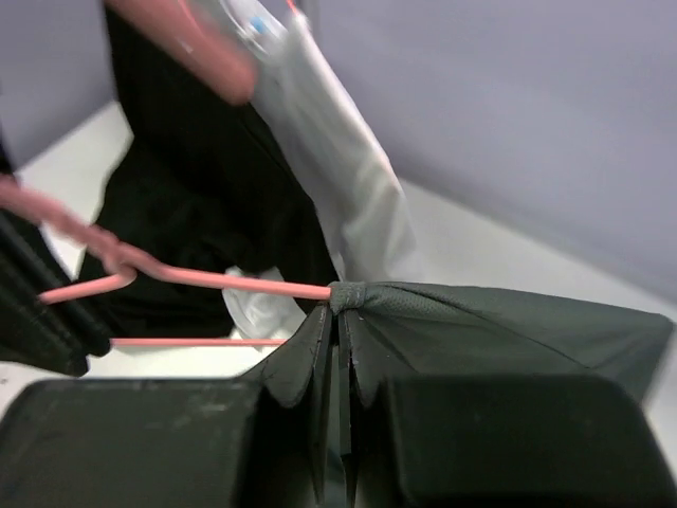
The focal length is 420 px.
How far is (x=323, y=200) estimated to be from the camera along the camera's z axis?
450 millimetres

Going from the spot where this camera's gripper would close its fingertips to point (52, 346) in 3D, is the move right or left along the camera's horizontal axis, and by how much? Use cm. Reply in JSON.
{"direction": "left", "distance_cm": 9.6}

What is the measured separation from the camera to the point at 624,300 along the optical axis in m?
0.580

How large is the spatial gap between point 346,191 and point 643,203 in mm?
405

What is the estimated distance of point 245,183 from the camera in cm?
42.4

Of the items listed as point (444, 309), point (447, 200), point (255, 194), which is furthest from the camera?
point (447, 200)

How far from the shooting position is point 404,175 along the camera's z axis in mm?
699

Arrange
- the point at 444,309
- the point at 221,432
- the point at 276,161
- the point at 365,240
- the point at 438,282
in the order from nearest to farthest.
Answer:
the point at 221,432
the point at 444,309
the point at 276,161
the point at 365,240
the point at 438,282

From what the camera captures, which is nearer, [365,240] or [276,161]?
[276,161]

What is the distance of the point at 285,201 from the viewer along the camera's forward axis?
0.353 m

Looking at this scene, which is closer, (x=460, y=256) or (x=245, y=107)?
(x=245, y=107)

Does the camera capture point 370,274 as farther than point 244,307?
No

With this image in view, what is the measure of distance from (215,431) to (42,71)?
858mm

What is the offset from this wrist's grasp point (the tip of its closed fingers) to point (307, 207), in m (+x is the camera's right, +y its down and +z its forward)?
(-0.023, -0.057, 0.194)

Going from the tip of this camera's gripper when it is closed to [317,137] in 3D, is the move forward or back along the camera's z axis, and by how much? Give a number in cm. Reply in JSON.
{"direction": "forward", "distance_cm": 24.6}

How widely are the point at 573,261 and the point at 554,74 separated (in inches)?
10.97

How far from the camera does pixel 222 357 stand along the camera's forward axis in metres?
0.529

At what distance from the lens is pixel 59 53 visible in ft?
2.261

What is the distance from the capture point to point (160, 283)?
52.7cm

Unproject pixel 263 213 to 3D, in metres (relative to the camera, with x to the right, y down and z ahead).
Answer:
(-0.071, -0.039, 0.421)

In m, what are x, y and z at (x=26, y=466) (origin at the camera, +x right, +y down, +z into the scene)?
(-0.022, 0.015, 0.030)

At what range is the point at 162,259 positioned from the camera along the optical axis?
1.838 feet

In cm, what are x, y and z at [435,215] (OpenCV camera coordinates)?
(15.8, -5.8, 65.5)

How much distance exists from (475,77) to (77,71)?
672mm

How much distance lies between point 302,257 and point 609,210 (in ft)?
1.474

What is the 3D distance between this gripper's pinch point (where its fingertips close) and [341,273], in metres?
0.307

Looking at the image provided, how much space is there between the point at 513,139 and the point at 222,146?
15.20 inches
